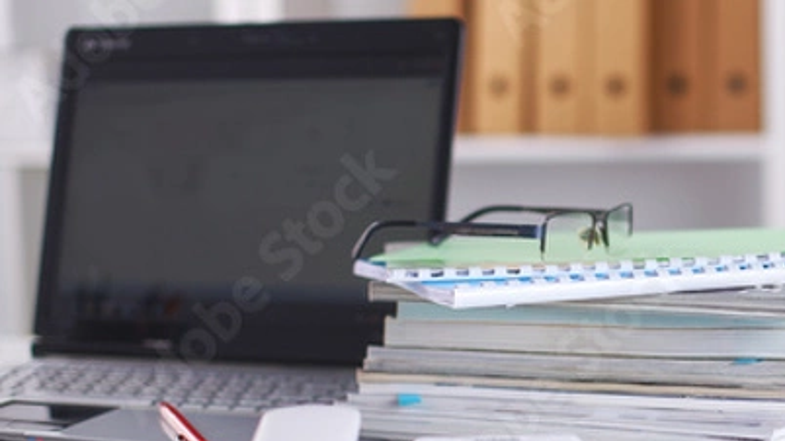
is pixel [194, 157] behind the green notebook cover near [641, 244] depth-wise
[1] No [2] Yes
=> [2] Yes
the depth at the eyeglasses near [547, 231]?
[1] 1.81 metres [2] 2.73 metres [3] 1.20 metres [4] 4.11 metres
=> [3] 1.20 metres
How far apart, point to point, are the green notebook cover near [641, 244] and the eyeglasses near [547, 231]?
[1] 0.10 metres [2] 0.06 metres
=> [2] 0.06 metres
